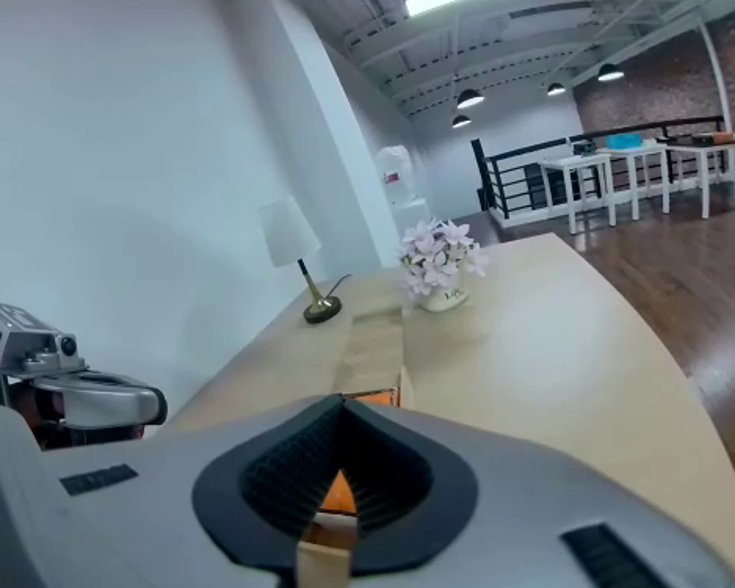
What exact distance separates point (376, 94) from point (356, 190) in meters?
3.68

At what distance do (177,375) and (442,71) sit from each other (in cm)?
529.7

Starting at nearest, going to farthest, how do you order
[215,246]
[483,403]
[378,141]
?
1. [483,403]
2. [215,246]
3. [378,141]

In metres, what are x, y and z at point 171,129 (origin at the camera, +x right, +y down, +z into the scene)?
(-0.646, -0.549, 0.530)

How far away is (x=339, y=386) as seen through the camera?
0.34 meters

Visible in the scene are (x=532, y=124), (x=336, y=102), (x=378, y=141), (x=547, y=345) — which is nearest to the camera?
(x=547, y=345)

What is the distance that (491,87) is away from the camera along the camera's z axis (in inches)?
140.01

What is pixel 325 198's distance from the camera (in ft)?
3.95

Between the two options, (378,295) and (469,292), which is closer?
(469,292)

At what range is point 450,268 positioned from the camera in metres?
0.46

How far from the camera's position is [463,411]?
315 mm

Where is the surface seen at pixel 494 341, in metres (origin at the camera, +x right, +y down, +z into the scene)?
(0.233, 0.087, 0.411)

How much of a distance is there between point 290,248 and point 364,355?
0.39 m

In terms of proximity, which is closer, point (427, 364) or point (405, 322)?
point (427, 364)

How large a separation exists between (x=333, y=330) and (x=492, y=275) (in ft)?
1.52

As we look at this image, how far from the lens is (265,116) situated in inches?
37.15

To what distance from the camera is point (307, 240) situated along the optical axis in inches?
25.39

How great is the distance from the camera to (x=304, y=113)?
990 millimetres

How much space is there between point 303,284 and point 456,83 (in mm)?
5368

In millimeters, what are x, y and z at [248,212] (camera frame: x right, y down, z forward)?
(-466, -320, 828)

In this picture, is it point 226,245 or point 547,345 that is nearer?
point 547,345

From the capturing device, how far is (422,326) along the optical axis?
53.1 centimetres

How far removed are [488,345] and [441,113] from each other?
568.6 cm
